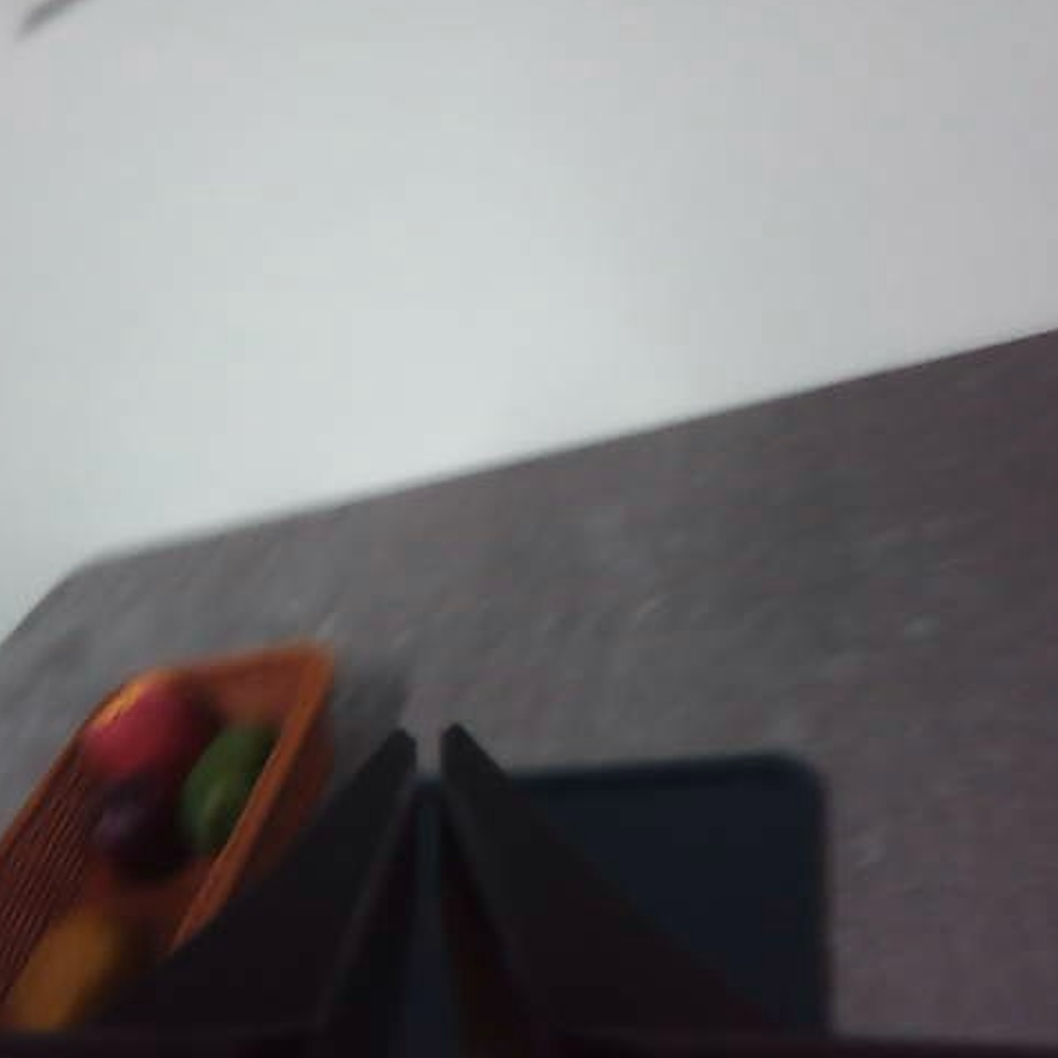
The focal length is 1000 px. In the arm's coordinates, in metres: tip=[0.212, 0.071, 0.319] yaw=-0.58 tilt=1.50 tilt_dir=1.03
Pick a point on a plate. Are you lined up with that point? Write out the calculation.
Plate: at (673, 869)
Where the gripper would land, going straight down: below the picture
Error right in the picture ≈ -0.015 m
Error up in the picture ≈ 0.241 m
Picture right, in the arm's axes = (cos(yaw), sin(yaw)) = (cos(-0.58), sin(-0.58)) = (0.836, -0.548)
Picture up, in the arm's axes = (-sin(yaw), cos(yaw)) = (0.548, 0.836)
Move = error right × picture right + error up × picture up = -0.015 × (0.836, -0.548) + 0.241 × (0.548, 0.836) = (0.120, 0.210) m
Target = tip + move = (0.212, 0.071) + (0.120, 0.210) = (0.332, 0.281) m
Distance to move = √(0.120² + 0.210²) = 0.242 m
Lined up (within 0.02 m)? 0.242 ≥ 0.02, so no
